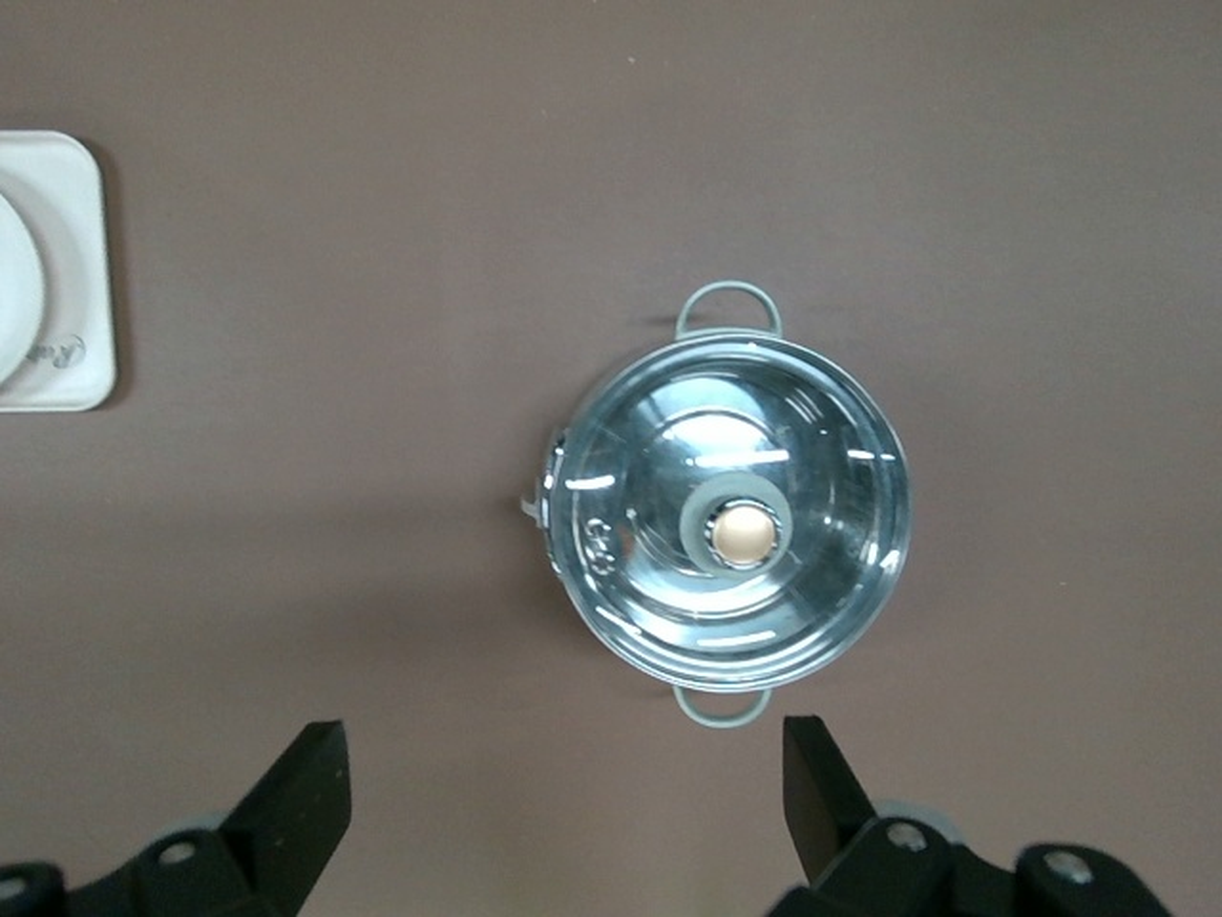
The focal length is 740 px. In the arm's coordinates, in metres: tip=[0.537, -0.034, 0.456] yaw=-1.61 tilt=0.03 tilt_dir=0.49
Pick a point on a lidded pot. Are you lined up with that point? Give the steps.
Lidded pot: at (724, 526)
Going straight down, the gripper lands at: (604, 491)
Gap right in the picture ≈ 0.074 m
Gap up in the picture ≈ -0.006 m
Picture right, in the arm's axes = (cos(yaw), sin(yaw)) = (cos(-1.61), sin(-1.61)) = (-0.039, -0.999)
Picture up, in the arm's axes = (-sin(yaw), cos(yaw)) = (0.999, -0.039)
Move = gap right × picture right + gap up × picture up = 0.074 × (-0.039, -0.999) + (-0.006) × (0.999, -0.039) = (-0.009, -0.074) m
New position = tip + move = (0.537, -0.034) + (-0.009, -0.074) = (0.528, -0.108) m
Distance to move = √((-0.009)² + (-0.074)²) = 0.075 m
Lined up (within 0.02 m)? 0.075 ≥ 0.02, so no
